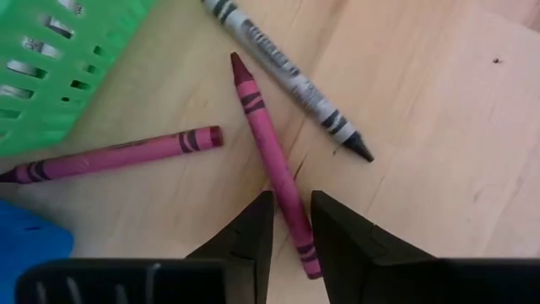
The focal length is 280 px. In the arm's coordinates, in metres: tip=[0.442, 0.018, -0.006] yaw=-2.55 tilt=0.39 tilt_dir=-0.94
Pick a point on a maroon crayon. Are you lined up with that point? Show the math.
Maroon crayon: pixel (270, 160)
Going straight down, the gripper lands at: (294, 200)
Error right in the picture ≈ -0.010 m
Error up in the picture ≈ 0.015 m
Picture right, in the arm's axes = (cos(yaw), sin(yaw)) = (cos(-2.55), sin(-2.55)) = (-0.830, -0.558)
Picture up, in the arm's axes = (-sin(yaw), cos(yaw)) = (0.558, -0.830)
Move = error right × picture right + error up × picture up = -0.010 × (-0.830, -0.558) + 0.015 × (0.558, -0.830) = (0.017, -0.007) m
Goal = tip + move = (0.442, 0.018) + (0.017, -0.007) = (0.459, 0.011) m
Distance to move = √(0.017² + (-0.007)²) = 0.018 m
Lined up (within 0.02 m)? 0.018 < 0.02, so yes
